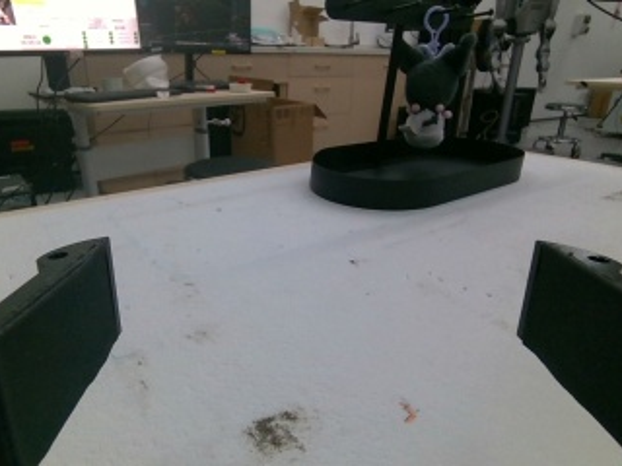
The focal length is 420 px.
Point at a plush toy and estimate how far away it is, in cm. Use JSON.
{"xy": [434, 68], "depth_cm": 48.2}
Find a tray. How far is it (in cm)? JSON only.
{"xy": [356, 183], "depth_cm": 40.3}
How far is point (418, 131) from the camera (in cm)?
52.4
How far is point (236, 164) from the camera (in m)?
1.41
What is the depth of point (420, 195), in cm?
40.2
